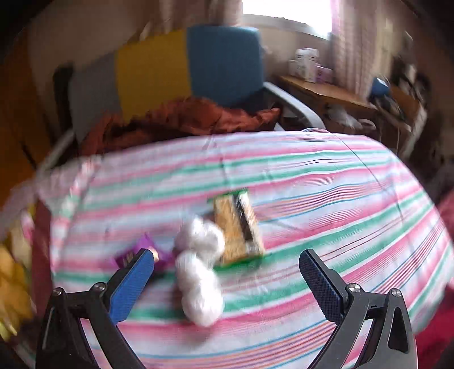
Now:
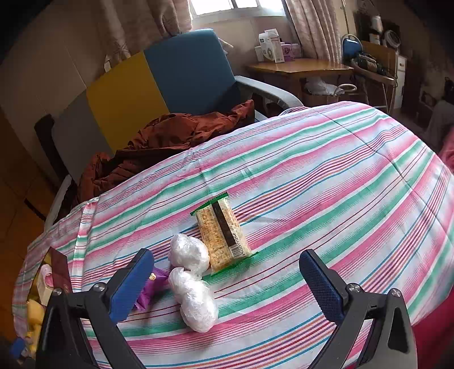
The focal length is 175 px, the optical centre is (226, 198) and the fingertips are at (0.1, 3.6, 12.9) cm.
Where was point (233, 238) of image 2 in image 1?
[250, 234]
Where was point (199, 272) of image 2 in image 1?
[212, 262]
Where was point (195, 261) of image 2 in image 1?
[210, 249]
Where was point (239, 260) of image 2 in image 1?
[252, 257]
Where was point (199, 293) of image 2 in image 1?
[209, 284]
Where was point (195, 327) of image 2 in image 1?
[198, 320]
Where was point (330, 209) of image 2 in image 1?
[339, 230]
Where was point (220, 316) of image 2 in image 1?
[224, 311]
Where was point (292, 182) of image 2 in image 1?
[309, 196]
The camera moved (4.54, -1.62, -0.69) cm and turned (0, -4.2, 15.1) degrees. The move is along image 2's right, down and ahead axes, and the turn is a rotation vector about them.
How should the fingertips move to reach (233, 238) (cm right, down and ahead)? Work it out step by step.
Match in image 1: (250, 234)
Lens distortion: small
Without the rotation = (250, 234) rotated by (0, 4.2, -15.1) degrees = (272, 225)
Shift in x = 272 − 233 = 39 px
Pixels from centre = 272 − 226 = 46 px
Depth = (focal length × move right − pixels from centre × move ahead) ÷ shift = (175 × 4.54 − 46 × (-0.69)) ÷ 39 = (794.5 − (-31.74)) ÷ 39 = 826.24 ÷ 39 = 21.2 cm
Right of the camera = (x − centre x) × depth ÷ focal length = (233 − 226) × 21.2 ÷ 175 = 0.8 cm
Down from the camera = (y − centre y) × depth ÷ focal length = (238 − 198) × 21.2 ÷ 175 = 4.8 cm
From the fingertips = (right, down, depth) − fingertips = (0.8, 4.8, 21.2) − (0.1, 3.6, 12.9) = (0.7, 1.2, 8.3) cm
Between the fingers? no
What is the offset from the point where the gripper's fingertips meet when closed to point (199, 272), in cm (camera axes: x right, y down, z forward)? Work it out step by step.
Match in image 1: (212, 262)
Lens distortion: small
Without the rotation = (212, 262) rotated by (0, 4.2, -15.1) degrees = (242, 262)
Shift in x = 242 − 199 = 43 px
Pixels from centre = 242 − 226 = 16 px
Depth = (focal length × move right − pixels from centre × move ahead) ÷ shift = (175 × 4.54 − 16 × (-0.69)) ÷ 43 = (794.5 − (-11.04)) ÷ 43 = 805.54 ÷ 43 = 18.7 cm
Right of the camera ≈ -3.1 cm
Down from the camera ≈ 8.6 cm
From the fingertips = (right, down, depth) − fingertips = (-3.1, 8.6, 18.7) − (0.1, 3.6, 12.9) = (-3.2, 5.0, 5.8) cm
Between the fingers? no
